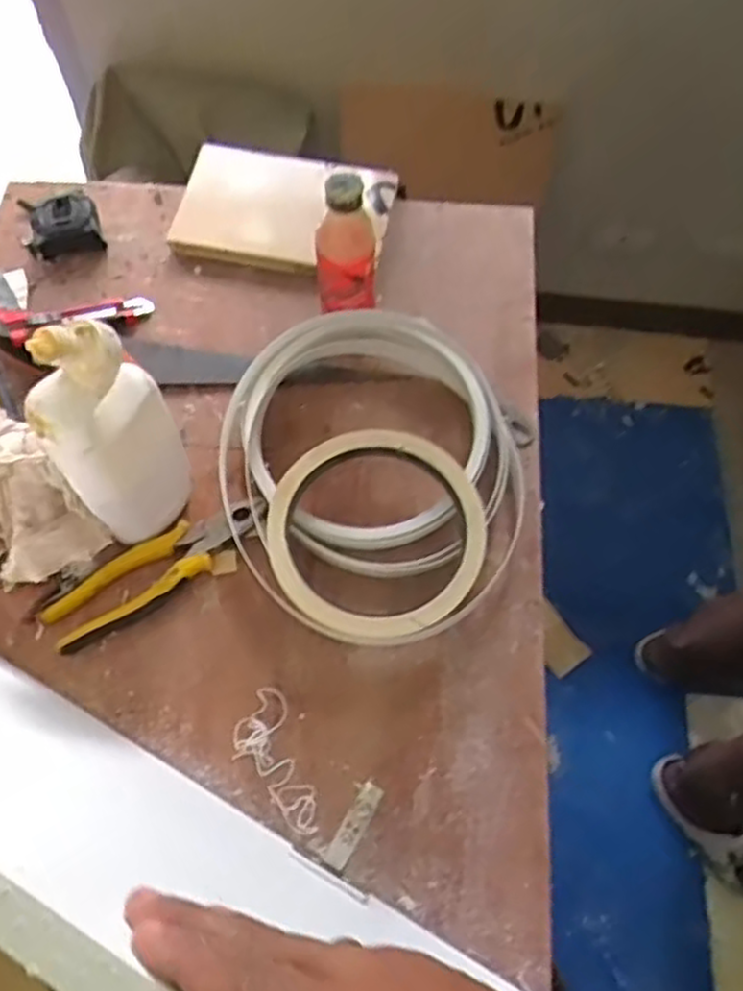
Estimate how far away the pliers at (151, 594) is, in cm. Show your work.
Edge pixels: (44, 624), (248, 507)
Physical size across the view ≈ 20.7 cm
Size in pixels = √((248 − 44)² + (624 − 507)²) = 235 px
Focal length ≈ 760 px
Depth = focal length × physical size ÷ size in pixels = 760 × 20.7 ÷ 235 = 66.9 cm
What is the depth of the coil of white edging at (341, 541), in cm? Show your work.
Edge pixels: (373, 310), (373, 646)
Physical size across the view ≈ 31.0 cm
Size in pixels = 646 − 310 = 336 px
Depth = focal length × physical size ÷ size in pixels = 760 × 31.0 ÷ 336 = 70.1 cm
